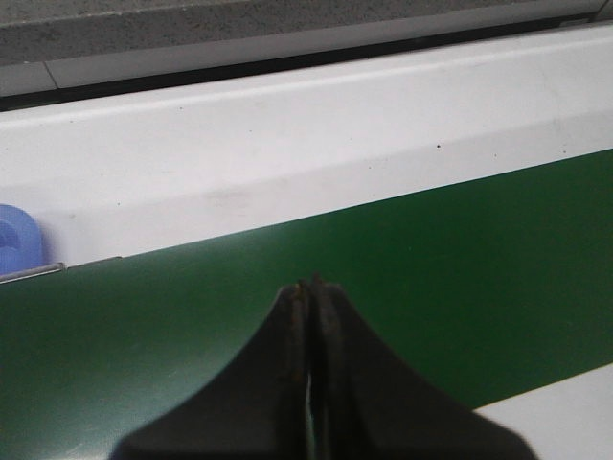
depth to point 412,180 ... 412 millimetres.
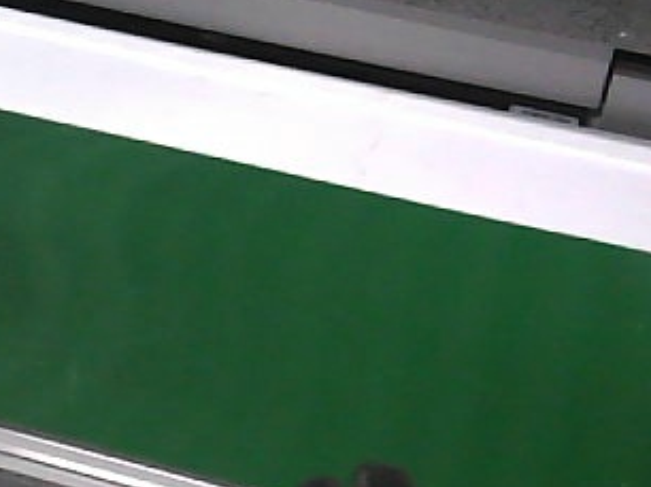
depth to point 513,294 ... 367 millimetres.
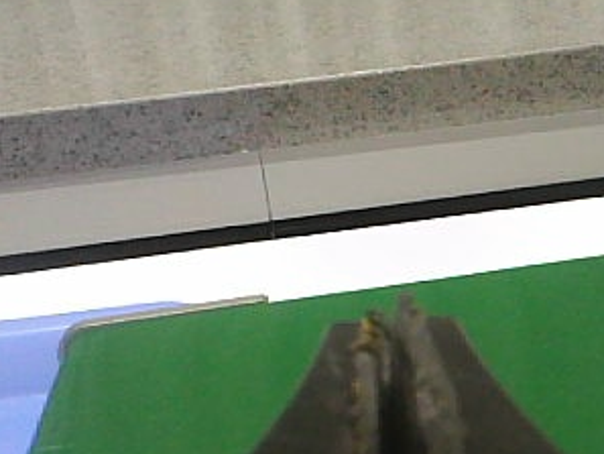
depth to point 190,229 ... 581 millimetres.
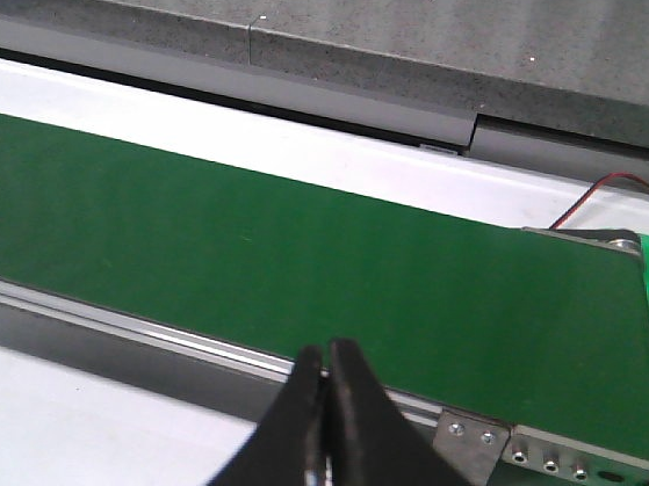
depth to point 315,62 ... 536 millimetres.
